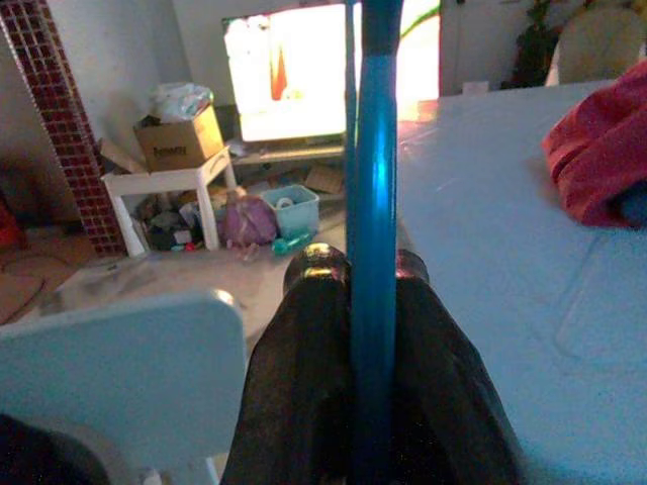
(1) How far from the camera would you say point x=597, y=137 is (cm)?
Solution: 28
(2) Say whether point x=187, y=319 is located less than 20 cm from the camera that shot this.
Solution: nope
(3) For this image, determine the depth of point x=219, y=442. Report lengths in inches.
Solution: 17
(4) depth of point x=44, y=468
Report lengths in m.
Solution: 0.33
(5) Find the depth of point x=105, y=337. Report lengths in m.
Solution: 0.38
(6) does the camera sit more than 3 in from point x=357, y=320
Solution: nope
